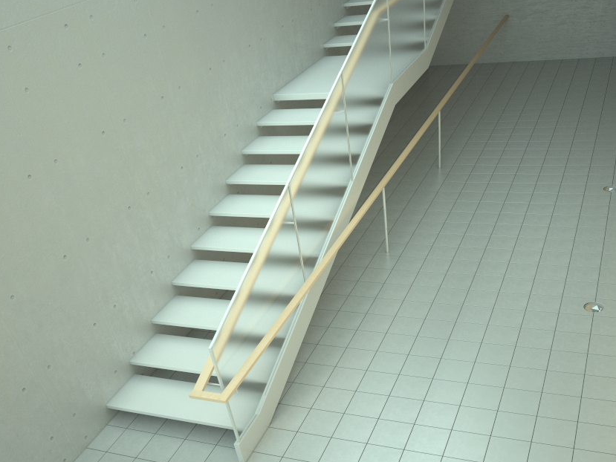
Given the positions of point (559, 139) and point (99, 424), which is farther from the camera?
point (559, 139)

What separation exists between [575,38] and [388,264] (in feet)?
29.2

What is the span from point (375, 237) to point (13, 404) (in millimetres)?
5010

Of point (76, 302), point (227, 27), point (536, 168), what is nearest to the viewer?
point (76, 302)

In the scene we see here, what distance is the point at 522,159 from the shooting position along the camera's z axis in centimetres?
1011

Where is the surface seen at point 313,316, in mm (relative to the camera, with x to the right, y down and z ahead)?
(54, 906, 6976)

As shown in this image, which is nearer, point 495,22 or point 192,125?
point 192,125

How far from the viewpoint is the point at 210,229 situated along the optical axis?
7.43 m

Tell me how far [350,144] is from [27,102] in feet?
10.1

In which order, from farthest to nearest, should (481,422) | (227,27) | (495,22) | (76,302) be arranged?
1. (495,22)
2. (227,27)
3. (76,302)
4. (481,422)

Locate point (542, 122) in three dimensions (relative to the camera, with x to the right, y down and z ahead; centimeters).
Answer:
(388, -171, 1143)

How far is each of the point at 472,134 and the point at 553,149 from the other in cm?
153

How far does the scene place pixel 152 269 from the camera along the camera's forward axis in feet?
21.3

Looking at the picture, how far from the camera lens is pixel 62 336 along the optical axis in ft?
17.5

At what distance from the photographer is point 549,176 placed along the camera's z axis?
942cm

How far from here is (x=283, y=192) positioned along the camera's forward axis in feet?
18.5

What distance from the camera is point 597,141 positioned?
33.8ft

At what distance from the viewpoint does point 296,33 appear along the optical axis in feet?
30.9

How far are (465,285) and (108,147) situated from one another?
383 cm

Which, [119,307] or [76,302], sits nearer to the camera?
[76,302]

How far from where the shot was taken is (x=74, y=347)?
5465 mm

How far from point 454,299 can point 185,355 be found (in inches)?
115

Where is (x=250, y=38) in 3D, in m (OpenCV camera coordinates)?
(-0.65, -2.08, 8.31)
